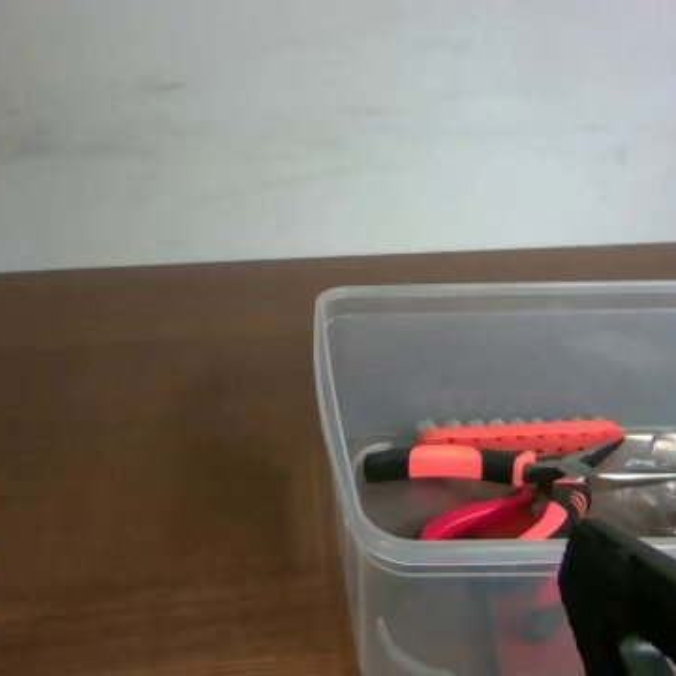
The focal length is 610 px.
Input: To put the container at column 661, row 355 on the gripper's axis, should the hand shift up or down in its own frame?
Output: Down
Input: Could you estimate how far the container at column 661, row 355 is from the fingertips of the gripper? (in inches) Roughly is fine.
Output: About 14 inches
